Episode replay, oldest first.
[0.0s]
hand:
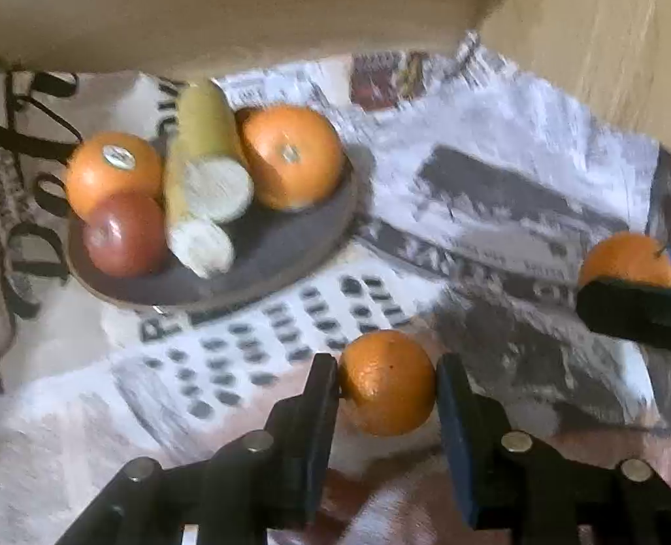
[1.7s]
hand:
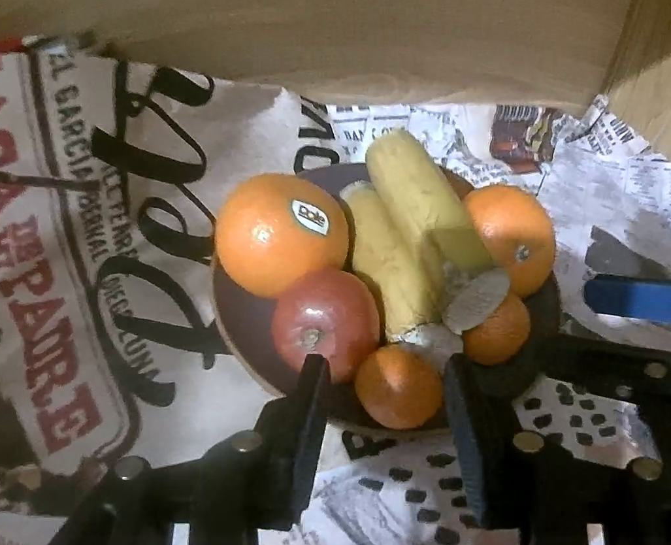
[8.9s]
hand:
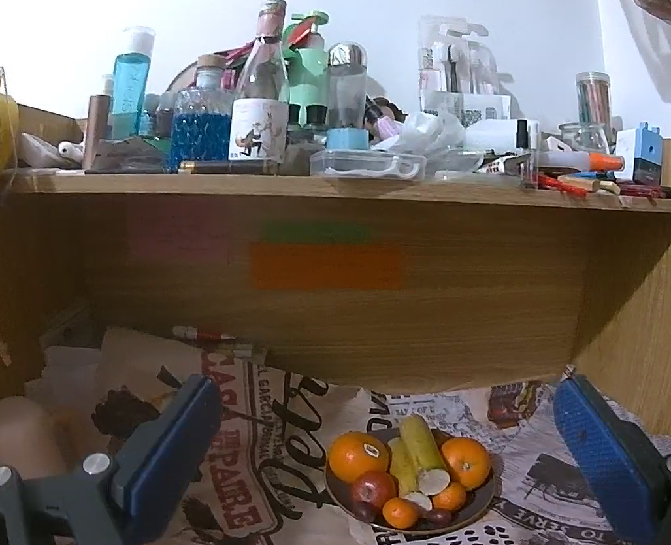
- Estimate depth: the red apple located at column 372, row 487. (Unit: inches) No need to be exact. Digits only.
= 14
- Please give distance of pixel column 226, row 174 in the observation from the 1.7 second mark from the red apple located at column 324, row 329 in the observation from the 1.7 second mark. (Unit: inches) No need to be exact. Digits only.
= 6
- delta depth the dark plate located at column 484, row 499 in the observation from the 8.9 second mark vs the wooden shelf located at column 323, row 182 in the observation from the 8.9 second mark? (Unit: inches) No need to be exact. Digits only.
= 2
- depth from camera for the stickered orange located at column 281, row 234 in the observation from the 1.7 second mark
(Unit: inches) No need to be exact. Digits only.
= 7
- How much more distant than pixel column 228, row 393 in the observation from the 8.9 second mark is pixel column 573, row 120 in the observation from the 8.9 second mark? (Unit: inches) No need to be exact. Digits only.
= 4
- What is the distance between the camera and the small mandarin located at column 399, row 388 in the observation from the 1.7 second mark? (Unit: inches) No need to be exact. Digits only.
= 6
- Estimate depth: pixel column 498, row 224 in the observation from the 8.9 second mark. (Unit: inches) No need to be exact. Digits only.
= 21
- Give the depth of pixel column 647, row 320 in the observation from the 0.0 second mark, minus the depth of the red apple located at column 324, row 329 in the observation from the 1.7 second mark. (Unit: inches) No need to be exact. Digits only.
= -3
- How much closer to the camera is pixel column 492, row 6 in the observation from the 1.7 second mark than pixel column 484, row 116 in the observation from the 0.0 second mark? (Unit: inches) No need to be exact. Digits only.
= 4
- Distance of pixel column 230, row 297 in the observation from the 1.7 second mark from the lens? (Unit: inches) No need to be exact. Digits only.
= 8
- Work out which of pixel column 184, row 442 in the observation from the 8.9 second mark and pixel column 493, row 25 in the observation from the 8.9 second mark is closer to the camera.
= pixel column 184, row 442 in the observation from the 8.9 second mark
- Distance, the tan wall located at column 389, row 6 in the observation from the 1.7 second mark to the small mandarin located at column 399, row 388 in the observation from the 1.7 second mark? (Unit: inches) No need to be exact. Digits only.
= 11
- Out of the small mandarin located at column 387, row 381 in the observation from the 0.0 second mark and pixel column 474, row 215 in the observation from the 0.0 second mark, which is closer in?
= small mandarin located at column 387, row 381 in the observation from the 0.0 second mark
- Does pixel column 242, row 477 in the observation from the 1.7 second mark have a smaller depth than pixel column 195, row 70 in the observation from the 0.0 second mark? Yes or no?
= Yes.
